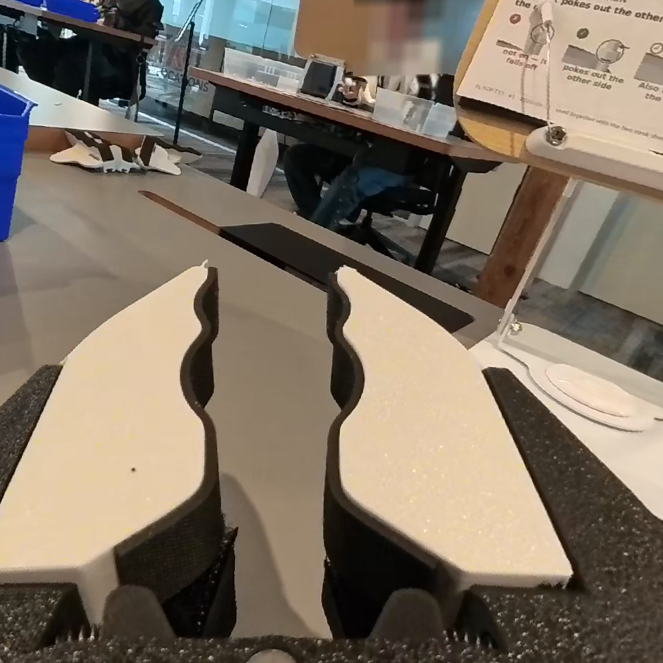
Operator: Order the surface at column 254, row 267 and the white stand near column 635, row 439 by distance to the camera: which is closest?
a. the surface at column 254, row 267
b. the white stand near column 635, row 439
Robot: b. the white stand near column 635, row 439
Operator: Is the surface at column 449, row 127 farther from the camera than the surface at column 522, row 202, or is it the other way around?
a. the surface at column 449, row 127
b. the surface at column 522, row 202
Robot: b. the surface at column 522, row 202
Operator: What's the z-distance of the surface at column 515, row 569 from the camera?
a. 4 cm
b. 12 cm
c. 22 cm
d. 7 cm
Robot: d. 7 cm
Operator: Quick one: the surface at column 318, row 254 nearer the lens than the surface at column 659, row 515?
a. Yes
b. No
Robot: b. No
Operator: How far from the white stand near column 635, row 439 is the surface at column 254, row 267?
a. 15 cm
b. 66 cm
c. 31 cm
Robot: c. 31 cm
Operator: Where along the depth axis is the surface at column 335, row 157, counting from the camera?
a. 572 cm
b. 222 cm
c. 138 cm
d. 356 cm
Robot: b. 222 cm
